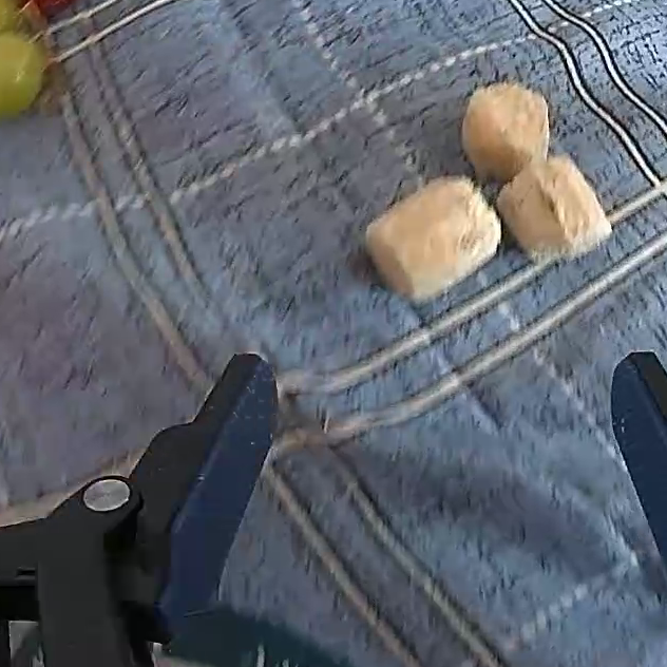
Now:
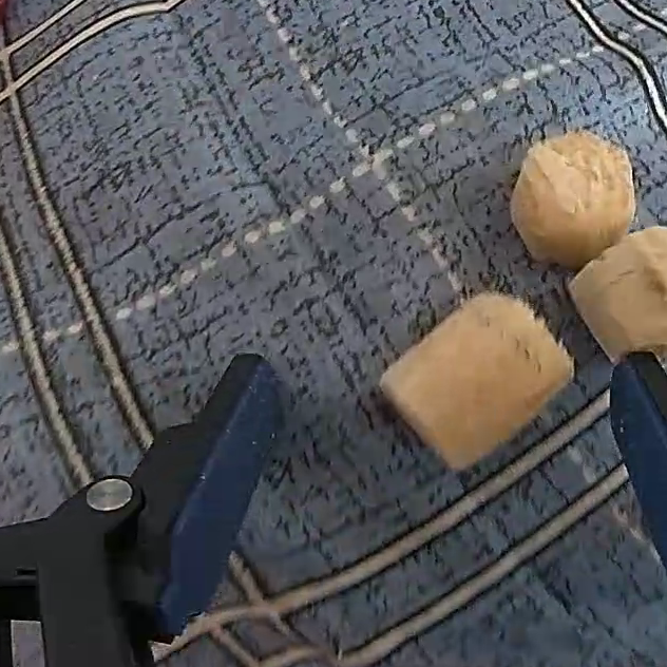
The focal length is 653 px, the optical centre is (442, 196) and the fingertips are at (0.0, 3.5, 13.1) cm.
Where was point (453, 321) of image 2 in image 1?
[417, 194]
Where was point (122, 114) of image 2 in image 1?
[183, 61]
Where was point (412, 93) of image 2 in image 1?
[395, 58]
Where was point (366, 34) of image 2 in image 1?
[365, 17]
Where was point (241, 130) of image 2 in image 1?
[271, 76]
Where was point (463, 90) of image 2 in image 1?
[432, 57]
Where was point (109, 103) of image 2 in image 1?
[173, 53]
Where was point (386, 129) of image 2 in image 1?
[376, 79]
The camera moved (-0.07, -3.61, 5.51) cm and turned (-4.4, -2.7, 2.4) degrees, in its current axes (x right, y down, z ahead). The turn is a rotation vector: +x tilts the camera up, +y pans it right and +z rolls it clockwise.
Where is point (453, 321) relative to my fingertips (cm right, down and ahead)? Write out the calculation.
Same point in image 1: (417, 194)
Lens distortion: small
Corrected for the turn = (417, 194) rotated by (4.4, 2.7, -2.4) degrees = (447, 144)
Parallax in y = 144 − 321 = -177 px
Pixels from centre = 144 − 196 = -52 px
Depth = (focal length × move down − pixels from centre × move ahead) ÷ parallax = (653 × (-3.61) − (-52) × 5.51) ÷ (-177) = (-2357.33 − (-286.52)) ÷ (-177) = -2070.81 ÷ (-177) = 11.7 cm
Right of the camera = (x − centre x) × depth ÷ focal length = (453 − 442) × 11.7 ÷ 653 = 0.2 cm
Down from the camera = (y − centre y) × depth ÷ focal length = (321 − 196) × 11.7 ÷ 653 = 2.2 cm
Offset = (right, down, depth) − fingertips = (0.2, 2.2, 11.7) − (0.0, 3.5, 13.1) = (0.2, -1.3, -1.4) cm
Between the fingers? maybe
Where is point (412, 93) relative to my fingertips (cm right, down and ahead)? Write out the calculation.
Same point in image 1: (395, 58)
Lens distortion: small
Corrected for the turn = (395, 58) rotated by (4.4, 2.7, -2.4) degrees = (418, 7)
Parallax in y = 7 − 93 = -86 px
Pixels from centre = 7 − 196 = -189 px
Depth = (focal length × move down − pixels from centre × move ahead) ÷ parallax = (653 × (-3.61) − (-189) × 5.51) ÷ (-86) = (-2357.33 − (-1041.39)) ÷ (-86) = -1315.94 ÷ (-86) = 15.3 cm
Right of the camera = (x − centre x) × depth ÷ focal length = (412 − 442) × 15.3 ÷ 653 = -0.7 cm
Down from the camera = (y − centre y) × depth ÷ focal length = (93 − 196) × 15.3 ÷ 653 = -2.4 cm
Offset = (right, down, depth) − fingertips = (-0.7, -2.4, 15.3) − (0.0, 3.5, 13.1) = (-0.7, -5.9, 2.2) cm
Between the fingers? no
